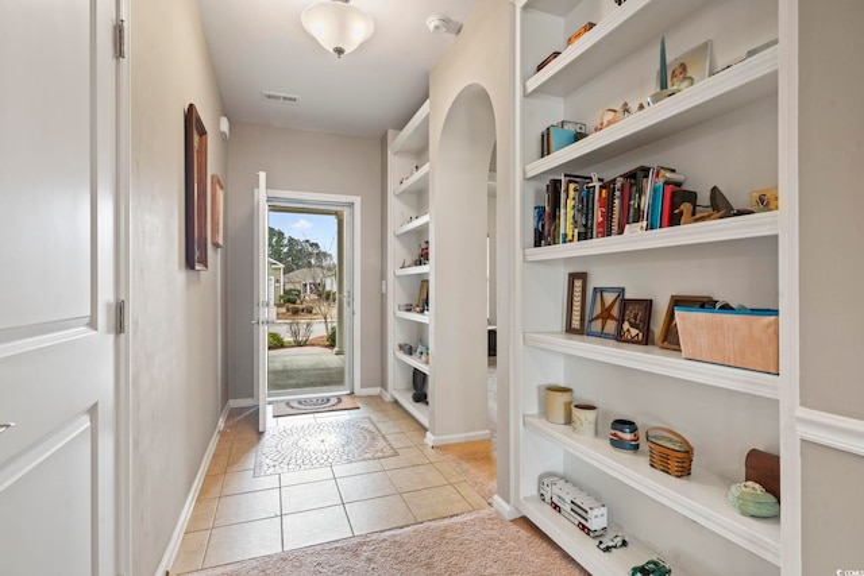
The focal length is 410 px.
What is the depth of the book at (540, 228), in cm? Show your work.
Edges: (539, 205), (538, 247)
Real size ≈ 20.4 cm
Apparent size = √((539 − 538)² + (247 − 205)²) = 42 px
Distance from the camera = focal length × real size / apparent size = 410 × 20.4 / 42 = 199.1 cm
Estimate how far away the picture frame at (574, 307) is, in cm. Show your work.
Edges: (577, 272), (574, 334)
Real size ≈ 29.7 cm
Apparent size = √((577 − 574)² + (334 − 272)²) = 62 px
Distance from the camera = focal length × real size / apparent size = 410 × 29.7 / 62 = 196.4 cm
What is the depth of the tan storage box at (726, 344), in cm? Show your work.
Edges: (678, 339), (779, 342)
Real size ≈ 28.4 cm
Apparent size = √((779 − 678)² + (342 − 339)²) = 101 px
Distance from the camera = focal length × real size / apparent size = 410 × 28.4 / 101 = 115.3 cm
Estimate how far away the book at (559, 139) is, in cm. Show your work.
Edges: (540, 150), (578, 133)
Real size ≈ 19.1 cm
Apparent size = √((578 − 540)² + (150 − 133)²) = 42 px
Distance from the camera = focal length × real size / apparent size = 410 × 19.1 / 42 = 186.5 cm
